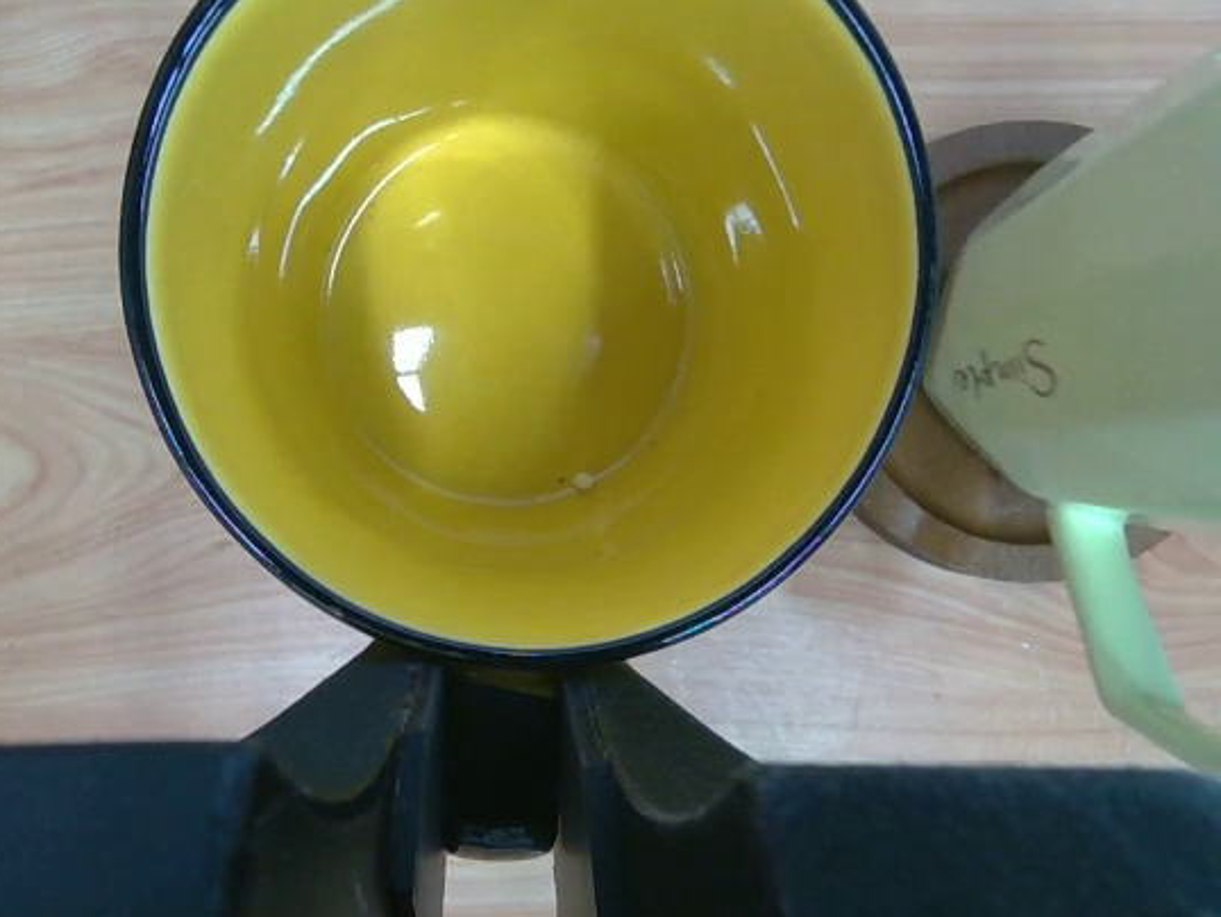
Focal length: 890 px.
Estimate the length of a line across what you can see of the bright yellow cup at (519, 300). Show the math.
Real size ≈ 8.7 cm
Opposite edges: (125, 300), (931, 300)
Apparent size = 931 - 125 = 806 px
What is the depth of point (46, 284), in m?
0.213
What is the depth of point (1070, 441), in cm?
14.8
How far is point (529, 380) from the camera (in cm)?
13.4
